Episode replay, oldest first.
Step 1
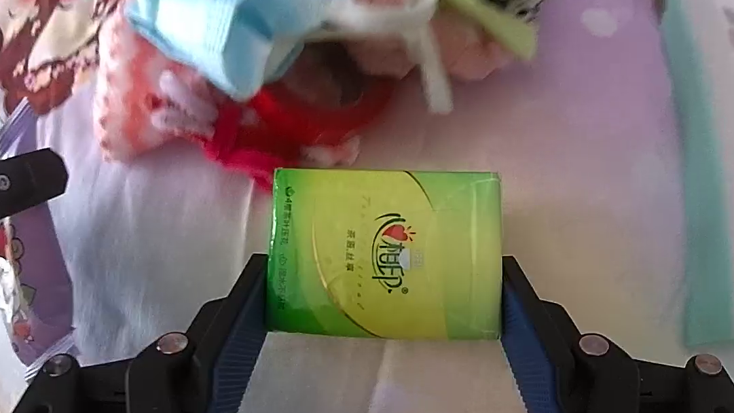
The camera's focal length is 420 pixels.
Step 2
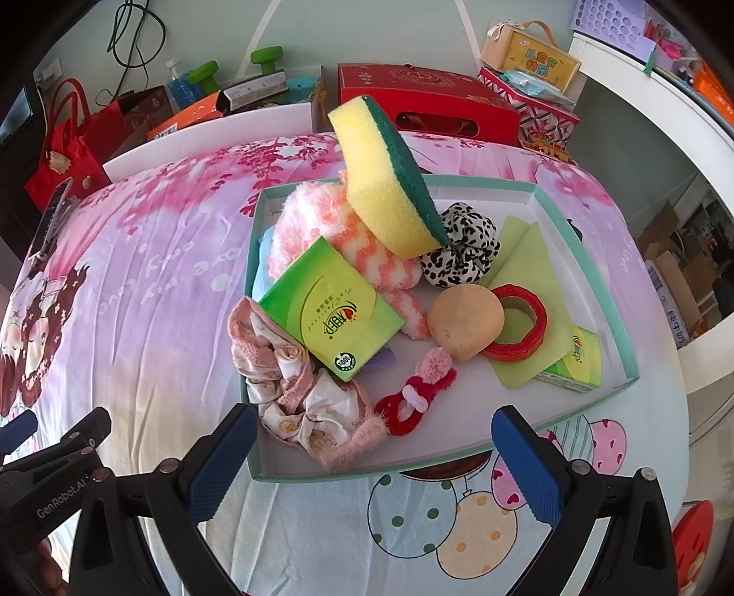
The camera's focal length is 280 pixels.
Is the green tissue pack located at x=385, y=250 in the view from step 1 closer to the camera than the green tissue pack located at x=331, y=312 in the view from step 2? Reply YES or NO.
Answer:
YES
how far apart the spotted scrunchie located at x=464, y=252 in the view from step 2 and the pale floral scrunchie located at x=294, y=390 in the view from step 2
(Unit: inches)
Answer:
5 inches
